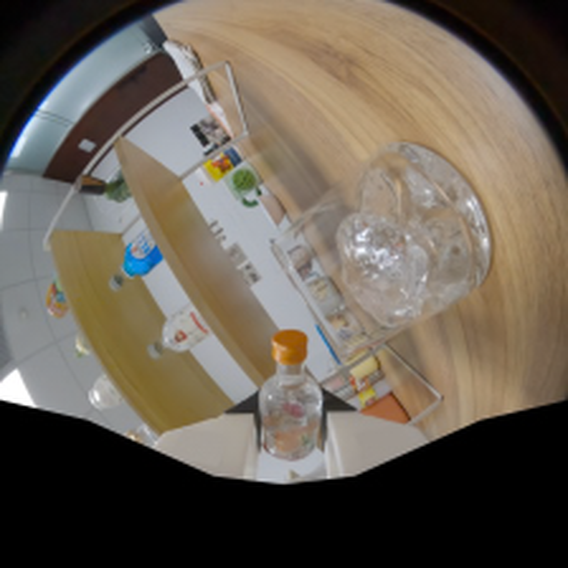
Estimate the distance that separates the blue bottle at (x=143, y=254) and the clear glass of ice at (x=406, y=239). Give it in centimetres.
Approximately 21.6 cm.
